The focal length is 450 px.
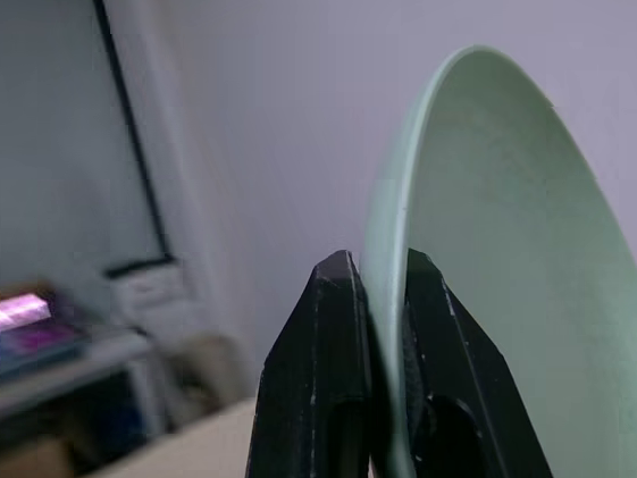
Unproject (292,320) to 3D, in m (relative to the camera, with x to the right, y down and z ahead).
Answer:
(-0.004, 0.013, 0.070)

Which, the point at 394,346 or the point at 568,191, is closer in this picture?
the point at 394,346

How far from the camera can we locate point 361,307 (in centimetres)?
6.9

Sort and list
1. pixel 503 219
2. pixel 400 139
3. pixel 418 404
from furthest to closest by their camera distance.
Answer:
1. pixel 503 219
2. pixel 400 139
3. pixel 418 404

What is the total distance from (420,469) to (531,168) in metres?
0.141

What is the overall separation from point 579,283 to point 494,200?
0.210 ft

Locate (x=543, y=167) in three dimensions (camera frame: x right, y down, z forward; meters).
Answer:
(0.088, -0.028, 0.173)

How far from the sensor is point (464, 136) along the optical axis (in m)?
0.140

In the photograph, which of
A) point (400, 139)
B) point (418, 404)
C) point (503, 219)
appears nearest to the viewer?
point (418, 404)

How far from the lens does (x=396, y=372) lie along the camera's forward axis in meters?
0.065

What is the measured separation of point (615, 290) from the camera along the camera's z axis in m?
0.191

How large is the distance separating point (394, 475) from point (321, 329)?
0.077 feet

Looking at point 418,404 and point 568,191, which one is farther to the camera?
point 568,191

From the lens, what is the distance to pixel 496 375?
6.2 cm

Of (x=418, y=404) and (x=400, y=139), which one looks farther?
(x=400, y=139)

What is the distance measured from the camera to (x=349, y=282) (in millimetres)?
72

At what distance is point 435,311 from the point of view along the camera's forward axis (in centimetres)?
6.8

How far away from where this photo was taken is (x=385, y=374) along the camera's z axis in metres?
0.066

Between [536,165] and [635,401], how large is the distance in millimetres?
102

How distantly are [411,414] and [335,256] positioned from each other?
30 mm

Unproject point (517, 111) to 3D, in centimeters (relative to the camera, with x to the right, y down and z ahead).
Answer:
(7.1, -4.5, 15.7)

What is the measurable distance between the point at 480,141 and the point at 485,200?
2.0cm

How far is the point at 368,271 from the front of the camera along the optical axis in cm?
7.6
